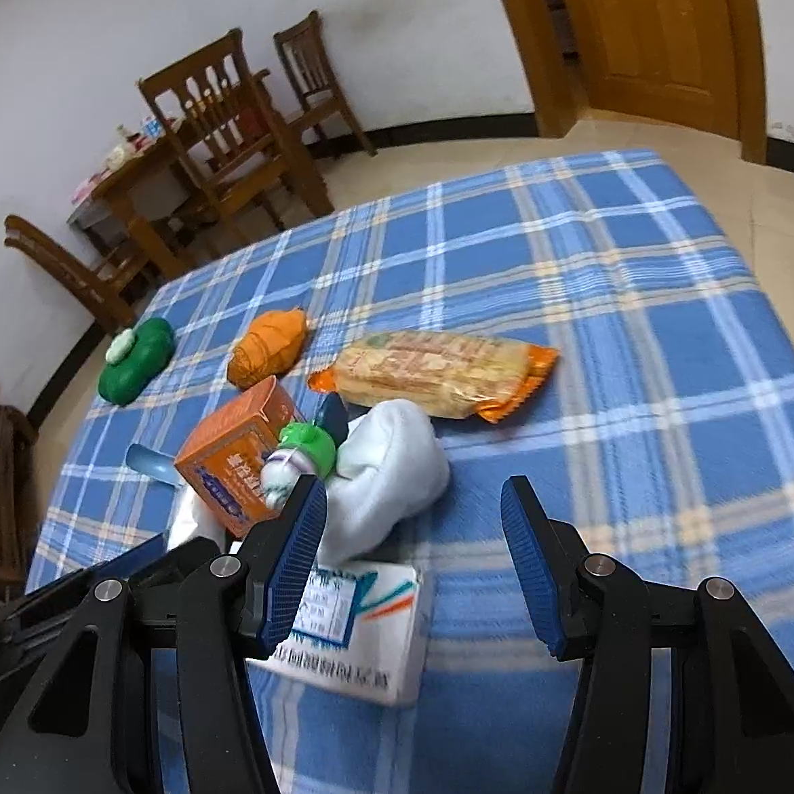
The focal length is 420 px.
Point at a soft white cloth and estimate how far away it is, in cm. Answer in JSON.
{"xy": [390, 474], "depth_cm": 12.2}
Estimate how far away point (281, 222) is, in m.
1.816
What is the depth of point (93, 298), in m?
1.560
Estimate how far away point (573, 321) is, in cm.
19.2
